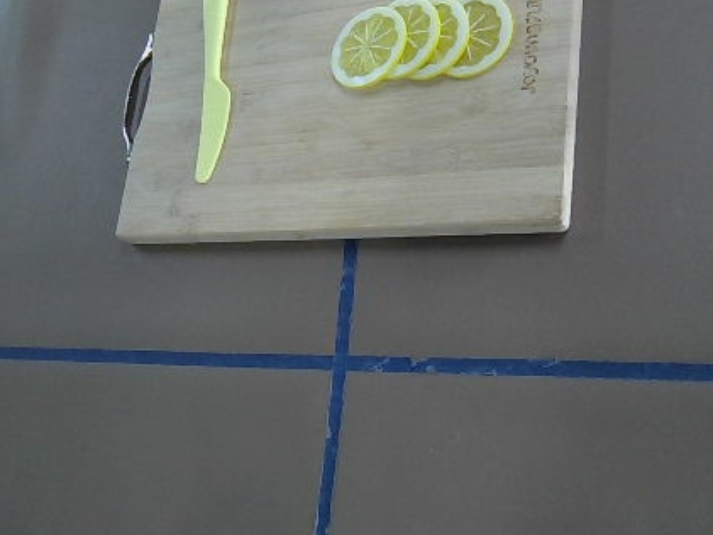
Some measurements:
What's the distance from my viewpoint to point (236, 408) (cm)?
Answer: 52.2 cm.
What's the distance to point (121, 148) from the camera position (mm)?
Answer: 637 mm.
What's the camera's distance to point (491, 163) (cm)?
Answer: 47.9 cm.
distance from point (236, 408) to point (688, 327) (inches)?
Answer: 11.3 in.
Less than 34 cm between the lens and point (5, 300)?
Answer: Nope.
